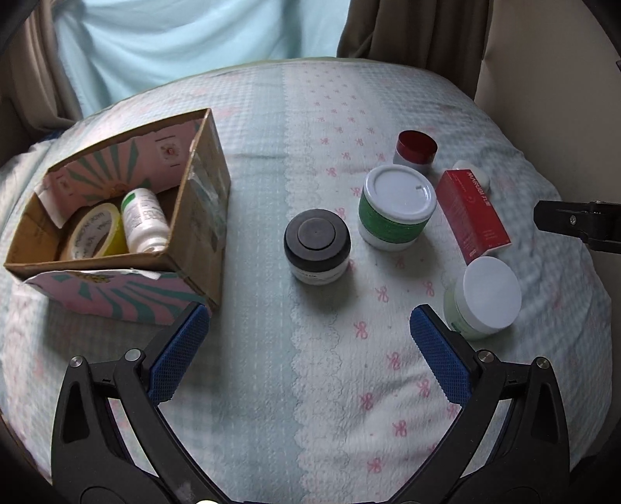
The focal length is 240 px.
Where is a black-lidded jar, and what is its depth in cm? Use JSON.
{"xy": [318, 242], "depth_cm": 18.0}
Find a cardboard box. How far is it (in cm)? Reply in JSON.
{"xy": [173, 156], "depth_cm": 23.0}
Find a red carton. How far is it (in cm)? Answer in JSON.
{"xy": [473, 219], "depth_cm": 19.9}
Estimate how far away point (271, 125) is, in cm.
33.8
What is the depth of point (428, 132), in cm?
33.2
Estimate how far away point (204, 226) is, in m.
0.18
